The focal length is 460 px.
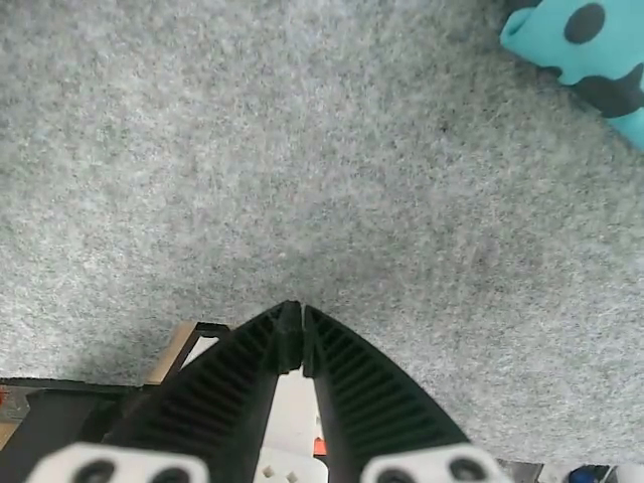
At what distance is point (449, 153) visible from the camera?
0.176 meters

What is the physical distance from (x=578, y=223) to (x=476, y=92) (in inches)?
2.86

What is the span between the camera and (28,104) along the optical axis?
0.178 metres

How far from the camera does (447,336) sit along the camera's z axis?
0.225 m

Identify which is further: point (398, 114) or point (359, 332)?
point (359, 332)

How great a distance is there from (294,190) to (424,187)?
5.3cm

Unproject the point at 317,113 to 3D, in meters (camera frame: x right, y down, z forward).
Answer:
(0.000, -0.047, 0.172)

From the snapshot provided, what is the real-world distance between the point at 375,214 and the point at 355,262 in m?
0.026

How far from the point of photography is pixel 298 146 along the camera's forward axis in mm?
179

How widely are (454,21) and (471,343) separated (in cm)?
14.8

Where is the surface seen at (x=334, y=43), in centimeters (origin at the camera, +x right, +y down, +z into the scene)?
(0.6, -6.7, 15.9)

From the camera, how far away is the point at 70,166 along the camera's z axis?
0.626 feet

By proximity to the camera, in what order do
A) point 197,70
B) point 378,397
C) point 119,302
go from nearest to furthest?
point 378,397 → point 197,70 → point 119,302

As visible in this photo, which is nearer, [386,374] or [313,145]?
[386,374]

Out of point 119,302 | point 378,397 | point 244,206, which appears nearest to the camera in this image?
point 378,397

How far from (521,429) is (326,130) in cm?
20.3

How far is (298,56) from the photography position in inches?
6.37

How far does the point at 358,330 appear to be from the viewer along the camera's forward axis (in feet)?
0.741

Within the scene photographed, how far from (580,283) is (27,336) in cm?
27.8

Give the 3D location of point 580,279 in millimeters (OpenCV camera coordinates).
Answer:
(116, 18, 202)

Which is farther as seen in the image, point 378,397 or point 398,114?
point 398,114

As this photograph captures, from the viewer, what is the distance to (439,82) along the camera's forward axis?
0.163m

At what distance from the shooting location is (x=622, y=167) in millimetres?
174
